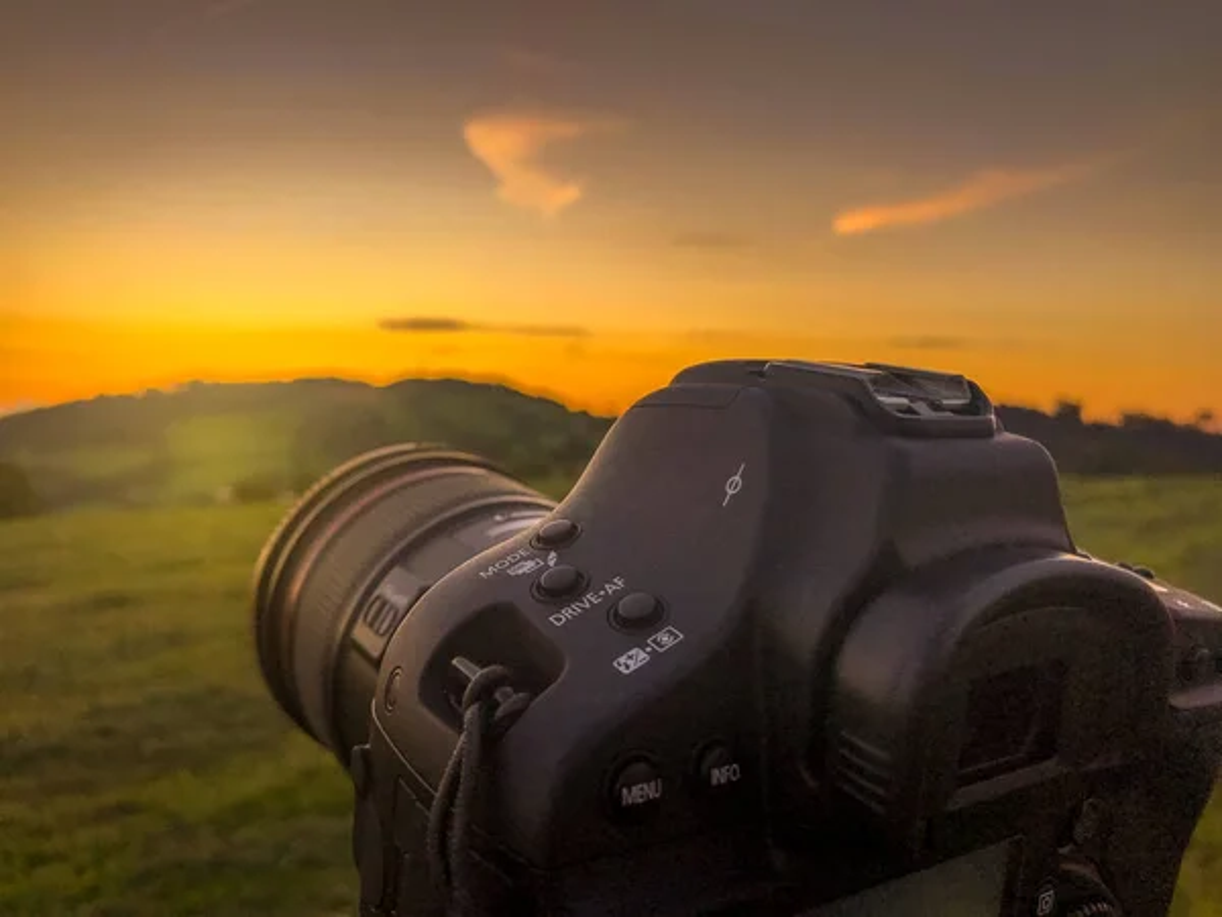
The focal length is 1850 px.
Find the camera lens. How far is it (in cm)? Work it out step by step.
Location: (357, 563)
Endpoints: (271, 689), (463, 453)
Span in the image = √((463 − 271)² + (689 − 453)²) = 304 px
Actual span ≈ 7.3 cm
Depth = focal length × actual span / span in the image = 1850 × 7.3 / 304 = 44.4 cm
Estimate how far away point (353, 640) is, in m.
0.423
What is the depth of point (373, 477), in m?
0.468
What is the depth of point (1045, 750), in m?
0.326
